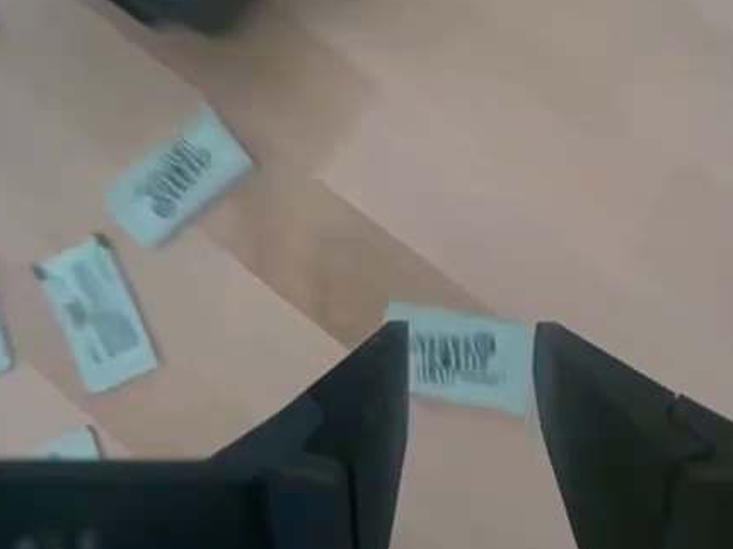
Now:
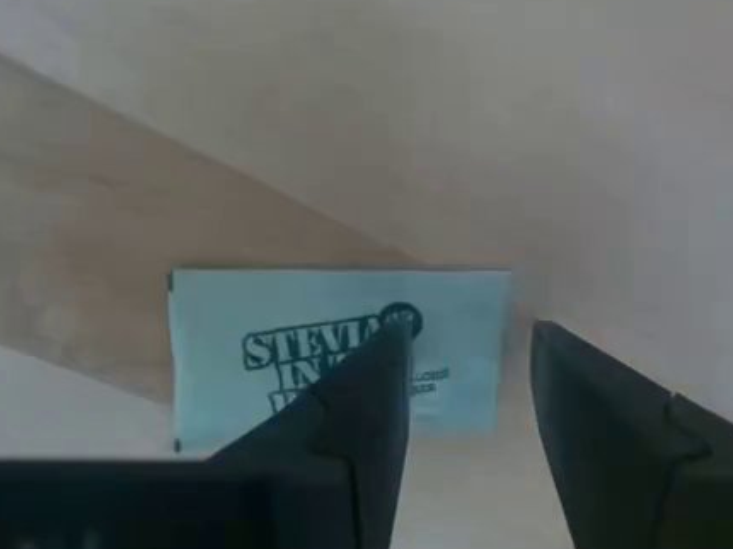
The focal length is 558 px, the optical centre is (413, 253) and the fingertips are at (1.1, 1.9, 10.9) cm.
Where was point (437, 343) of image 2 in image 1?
[500, 358]
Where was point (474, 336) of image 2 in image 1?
[519, 357]
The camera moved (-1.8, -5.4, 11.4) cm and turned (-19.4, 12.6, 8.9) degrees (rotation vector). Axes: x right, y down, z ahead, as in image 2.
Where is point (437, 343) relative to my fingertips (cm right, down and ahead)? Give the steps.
Match in image 1: (500, 358)
Lens distortion: small
Corrected for the turn = (500, 358) rotated by (19.4, -12.6, -8.9) degrees = (376, 162)
Disparity in y = 162 − 343 = -181 px
Pixels from centre = 162 − 253 = -91 px
Depth = (focal length × move down − pixels from centre × move ahead) / disparity = (558 × (-5.4) − (-91) × 11.4) / (-181) = (-3013.2 − (-1037.4)) / (-181) = -1975.8 / (-181) = 10.9 cm
Right of the camera = (x − centre x) × depth / focal length = (437 − 413) × 10.9 / 558 = 0.5 cm
Down from the camera = (y − centre y) × depth / focal length = (343 − 253) × 10.9 / 558 = 1.8 cm
From the fingertips = (right, down, depth) − fingertips = (0.5, 1.8, 10.9) − (1.1, 1.9, 10.9) = (-0.6, -0.1, 0.0) cm
Between the fingers? yes
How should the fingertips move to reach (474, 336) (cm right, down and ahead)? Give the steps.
Match in image 1: (519, 357)
Lens distortion: small
Corrected for the turn = (519, 357) rotated by (19.4, -12.6, -8.9) degrees = (394, 158)
Disparity in y = 158 − 336 = -178 px
Pixels from centre = 158 − 253 = -95 px
Depth = (focal length × move down − pixels from centre × move ahead) / disparity = (558 × (-5.4) − (-95) × 11.4) / (-178) = (-3013.2 − (-1083)) / (-178) = -1930.2 / (-178) = 10.8 cm
Right of the camera = (x − centre x) × depth / focal length = (474 − 413) × 10.8 / 558 = 1.2 cm
Down from the camera = (y − centre y) × depth / focal length = (336 − 253) × 10.8 / 558 = 1.6 cm
From the fingertips = (right, down, depth) − fingertips = (1.2, 1.6, 10.8) − (1.1, 1.9, 10.9) = (0.1, -0.3, -0.1) cm
Between the fingers? yes
